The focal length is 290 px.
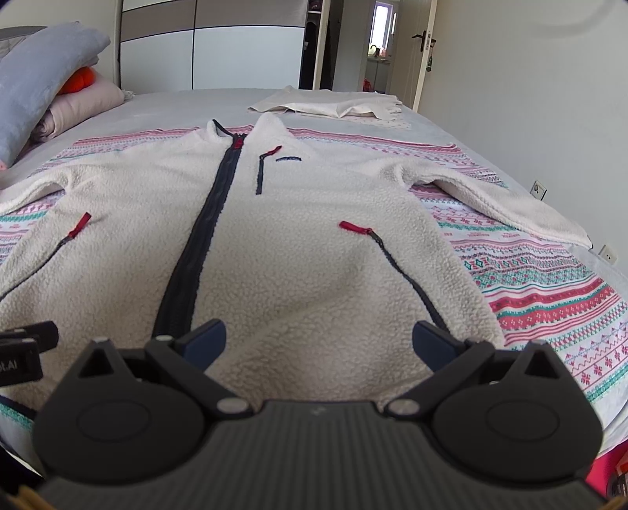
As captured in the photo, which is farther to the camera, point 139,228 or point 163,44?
point 163,44

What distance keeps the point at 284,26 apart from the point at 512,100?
1.62 m

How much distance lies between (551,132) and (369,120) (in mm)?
909

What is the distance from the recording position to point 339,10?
268.6cm

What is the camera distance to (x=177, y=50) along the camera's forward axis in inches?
64.55

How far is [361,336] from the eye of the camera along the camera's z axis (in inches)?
8.39

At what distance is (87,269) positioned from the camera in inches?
9.14

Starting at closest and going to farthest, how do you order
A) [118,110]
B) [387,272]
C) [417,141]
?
[387,272], [417,141], [118,110]

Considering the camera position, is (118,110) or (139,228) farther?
(118,110)

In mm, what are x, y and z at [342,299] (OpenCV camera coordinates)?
(21, 38, 241)

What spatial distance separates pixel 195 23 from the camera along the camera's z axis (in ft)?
5.00

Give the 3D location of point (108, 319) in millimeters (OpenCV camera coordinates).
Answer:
(-176, 55, 194)

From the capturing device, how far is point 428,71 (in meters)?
1.76

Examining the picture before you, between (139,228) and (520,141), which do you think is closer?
(139,228)

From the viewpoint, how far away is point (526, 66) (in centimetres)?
93.9

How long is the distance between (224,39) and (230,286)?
2.24 m

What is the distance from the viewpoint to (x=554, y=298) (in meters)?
0.28

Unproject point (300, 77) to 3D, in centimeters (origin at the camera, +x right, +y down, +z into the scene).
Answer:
(-13.0, -136.8, 194.8)

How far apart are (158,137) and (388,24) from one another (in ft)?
14.61

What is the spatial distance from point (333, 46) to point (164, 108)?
9.988 feet

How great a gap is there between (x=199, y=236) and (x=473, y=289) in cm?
28.7

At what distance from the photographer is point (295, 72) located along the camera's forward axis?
74.28 inches

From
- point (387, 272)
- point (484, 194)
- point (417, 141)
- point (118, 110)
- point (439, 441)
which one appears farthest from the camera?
point (118, 110)
